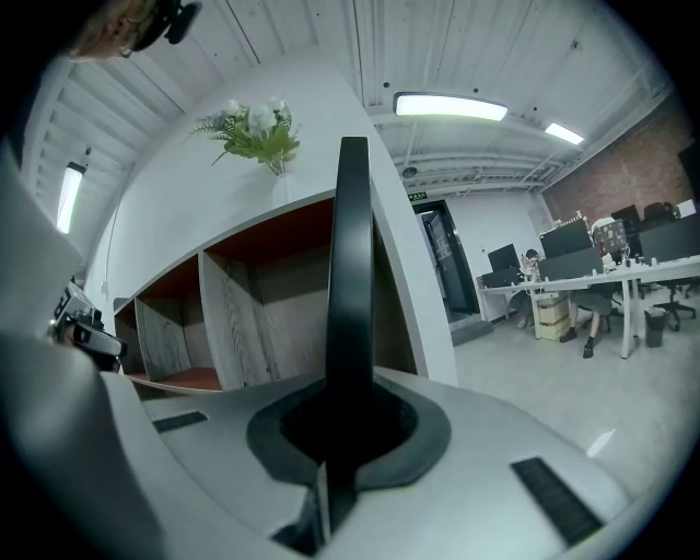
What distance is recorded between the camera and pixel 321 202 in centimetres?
18.2

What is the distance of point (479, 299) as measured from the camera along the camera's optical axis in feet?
8.174

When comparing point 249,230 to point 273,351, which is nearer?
point 249,230

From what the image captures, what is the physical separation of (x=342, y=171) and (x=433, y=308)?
270 mm

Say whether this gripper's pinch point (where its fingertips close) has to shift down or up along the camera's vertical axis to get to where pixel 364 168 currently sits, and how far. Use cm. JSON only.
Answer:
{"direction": "up", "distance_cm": 12.4}

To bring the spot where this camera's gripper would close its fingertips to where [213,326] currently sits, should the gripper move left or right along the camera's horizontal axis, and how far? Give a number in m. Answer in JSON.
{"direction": "left", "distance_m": 0.184}

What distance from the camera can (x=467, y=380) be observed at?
5.451 feet

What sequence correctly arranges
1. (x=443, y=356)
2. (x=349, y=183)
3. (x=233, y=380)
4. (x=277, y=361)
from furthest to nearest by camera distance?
(x=277, y=361) → (x=443, y=356) → (x=233, y=380) → (x=349, y=183)

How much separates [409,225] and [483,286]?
10.148 feet

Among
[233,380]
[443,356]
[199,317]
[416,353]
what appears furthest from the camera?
[199,317]

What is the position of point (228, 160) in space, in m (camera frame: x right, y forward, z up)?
(-0.385, 0.374, 0.378)

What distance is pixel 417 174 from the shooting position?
228.1 centimetres

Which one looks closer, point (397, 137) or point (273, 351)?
point (273, 351)

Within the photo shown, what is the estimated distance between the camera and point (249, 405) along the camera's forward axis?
53 millimetres

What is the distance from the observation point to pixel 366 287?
2.93 inches

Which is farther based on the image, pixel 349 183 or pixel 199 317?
pixel 199 317

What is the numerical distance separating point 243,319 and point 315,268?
0.159 metres

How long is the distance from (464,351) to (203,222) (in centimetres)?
309.9

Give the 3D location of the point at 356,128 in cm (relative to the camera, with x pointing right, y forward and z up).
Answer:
(1.1, 33.6, 39.5)

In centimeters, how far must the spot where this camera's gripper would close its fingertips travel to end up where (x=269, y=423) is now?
6.6

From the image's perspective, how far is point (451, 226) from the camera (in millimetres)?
2789

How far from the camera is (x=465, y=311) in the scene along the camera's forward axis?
9.029 feet

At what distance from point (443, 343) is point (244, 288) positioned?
380 mm

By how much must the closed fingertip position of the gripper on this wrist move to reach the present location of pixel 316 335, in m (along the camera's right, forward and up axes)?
(-0.058, 0.188, -0.047)

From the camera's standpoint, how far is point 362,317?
0.236 feet

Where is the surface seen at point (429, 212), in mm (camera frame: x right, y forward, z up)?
(1641, 3158, 1450)

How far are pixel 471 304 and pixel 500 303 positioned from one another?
563 millimetres
